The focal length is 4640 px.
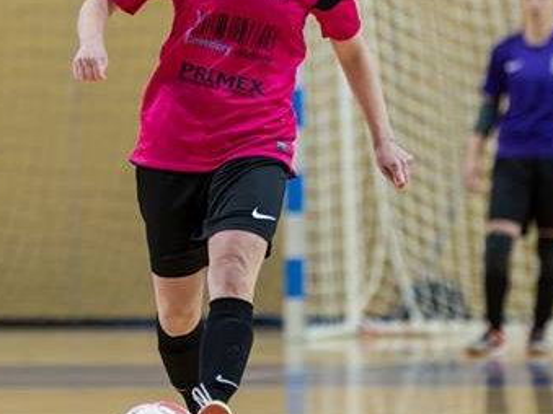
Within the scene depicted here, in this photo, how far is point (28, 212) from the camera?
3611 centimetres

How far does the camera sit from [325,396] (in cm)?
2035

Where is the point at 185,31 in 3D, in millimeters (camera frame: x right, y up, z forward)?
(-271, 522, 13792)

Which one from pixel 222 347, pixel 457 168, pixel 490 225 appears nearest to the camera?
pixel 222 347

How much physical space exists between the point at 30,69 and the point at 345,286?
3.81m

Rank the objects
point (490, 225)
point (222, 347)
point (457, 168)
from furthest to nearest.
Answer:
point (457, 168)
point (490, 225)
point (222, 347)

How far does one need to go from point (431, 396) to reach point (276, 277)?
15500 millimetres

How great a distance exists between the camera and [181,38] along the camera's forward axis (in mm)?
13792

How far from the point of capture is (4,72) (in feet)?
119

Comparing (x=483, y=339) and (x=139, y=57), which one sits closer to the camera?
(x=483, y=339)

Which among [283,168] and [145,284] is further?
[145,284]

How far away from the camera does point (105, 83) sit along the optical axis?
35.8m

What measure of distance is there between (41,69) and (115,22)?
72cm

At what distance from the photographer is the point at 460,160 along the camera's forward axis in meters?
34.1

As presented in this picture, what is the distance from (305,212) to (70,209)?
3231mm

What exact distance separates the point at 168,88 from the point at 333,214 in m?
19.9

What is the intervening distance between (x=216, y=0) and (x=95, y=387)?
8.85m

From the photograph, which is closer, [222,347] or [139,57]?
[222,347]

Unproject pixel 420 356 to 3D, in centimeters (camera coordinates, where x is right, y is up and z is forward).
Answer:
(83, -86, 2692)

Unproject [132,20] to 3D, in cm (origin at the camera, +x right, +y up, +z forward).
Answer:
(-111, 144, 3584)

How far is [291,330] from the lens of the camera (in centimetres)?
2964

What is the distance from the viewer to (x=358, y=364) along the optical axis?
25.3m

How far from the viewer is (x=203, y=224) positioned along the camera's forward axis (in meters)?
13.6
